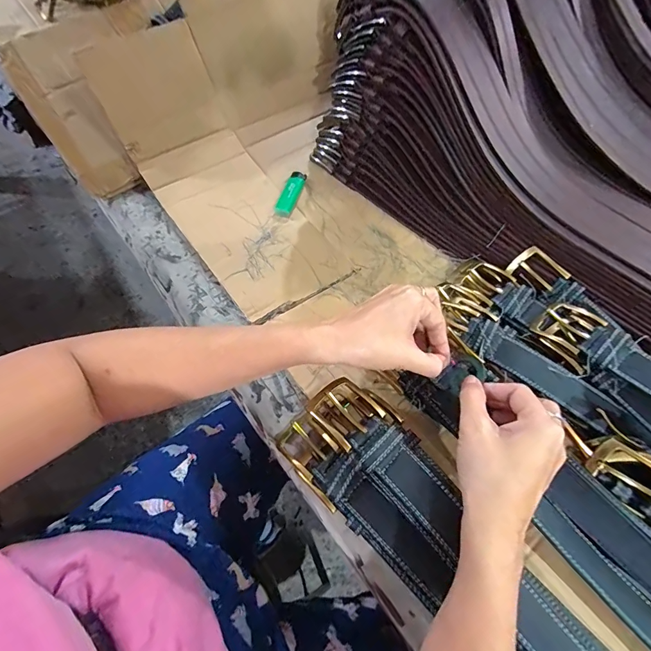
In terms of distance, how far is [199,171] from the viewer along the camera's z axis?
0.53 meters

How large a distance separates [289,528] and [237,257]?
835 millimetres

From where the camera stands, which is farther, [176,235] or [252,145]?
[252,145]

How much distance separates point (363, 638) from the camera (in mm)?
399

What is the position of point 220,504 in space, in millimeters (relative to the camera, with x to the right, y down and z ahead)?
(-116, 197, 406)

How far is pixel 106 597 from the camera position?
26.4 centimetres

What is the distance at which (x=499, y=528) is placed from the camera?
22.6cm

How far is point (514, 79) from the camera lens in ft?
1.41

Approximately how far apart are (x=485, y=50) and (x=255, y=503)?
0.58 metres

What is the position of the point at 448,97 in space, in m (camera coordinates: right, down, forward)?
(0.135, -0.251, 0.404)

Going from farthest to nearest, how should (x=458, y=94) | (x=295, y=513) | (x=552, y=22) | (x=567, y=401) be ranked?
1. (x=295, y=513)
2. (x=552, y=22)
3. (x=458, y=94)
4. (x=567, y=401)

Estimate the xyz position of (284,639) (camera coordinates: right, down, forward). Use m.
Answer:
(-0.040, 0.310, 0.363)

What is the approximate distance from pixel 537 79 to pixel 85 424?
60.0cm

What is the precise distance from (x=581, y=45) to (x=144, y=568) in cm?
74.1

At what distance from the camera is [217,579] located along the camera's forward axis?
0.35 metres

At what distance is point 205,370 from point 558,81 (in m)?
0.53

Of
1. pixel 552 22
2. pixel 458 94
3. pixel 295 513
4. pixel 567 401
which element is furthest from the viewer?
pixel 295 513

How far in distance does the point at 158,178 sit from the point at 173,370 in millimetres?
349

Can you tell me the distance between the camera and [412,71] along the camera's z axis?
1.304ft

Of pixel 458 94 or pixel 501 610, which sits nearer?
pixel 501 610

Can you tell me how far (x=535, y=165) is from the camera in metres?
0.45

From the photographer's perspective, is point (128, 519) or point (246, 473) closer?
point (128, 519)

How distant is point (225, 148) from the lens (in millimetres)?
544
